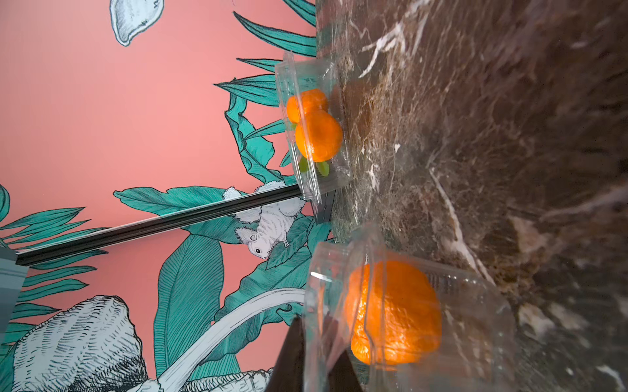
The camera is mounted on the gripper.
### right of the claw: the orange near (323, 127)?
yes

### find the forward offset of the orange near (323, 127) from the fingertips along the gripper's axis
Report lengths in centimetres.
22.5 cm

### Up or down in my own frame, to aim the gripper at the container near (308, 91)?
up

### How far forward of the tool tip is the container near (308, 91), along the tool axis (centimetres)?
25.1 cm

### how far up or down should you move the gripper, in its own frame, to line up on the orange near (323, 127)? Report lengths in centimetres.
4.2 cm up

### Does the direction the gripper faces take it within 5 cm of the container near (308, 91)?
no

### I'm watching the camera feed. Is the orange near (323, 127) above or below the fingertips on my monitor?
above

